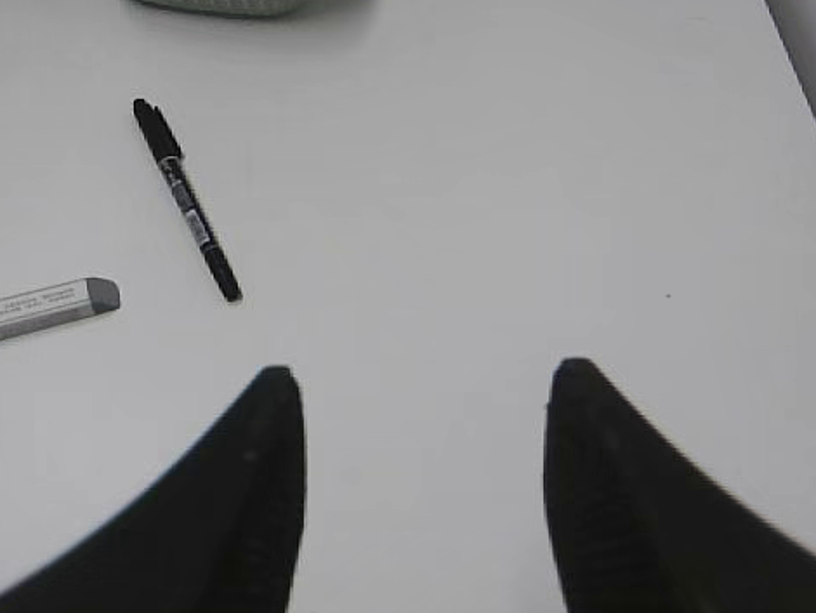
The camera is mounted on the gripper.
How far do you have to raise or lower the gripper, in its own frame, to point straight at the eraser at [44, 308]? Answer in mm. down: 106 mm
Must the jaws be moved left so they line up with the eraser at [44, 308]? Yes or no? yes
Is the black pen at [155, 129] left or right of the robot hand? left
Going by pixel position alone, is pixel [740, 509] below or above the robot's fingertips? below
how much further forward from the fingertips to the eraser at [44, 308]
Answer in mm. about 236 mm
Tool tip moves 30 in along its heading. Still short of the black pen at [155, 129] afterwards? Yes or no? no
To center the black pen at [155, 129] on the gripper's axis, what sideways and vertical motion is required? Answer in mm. left: 137 mm, down: 55 mm
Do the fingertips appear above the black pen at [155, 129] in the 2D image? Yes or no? no
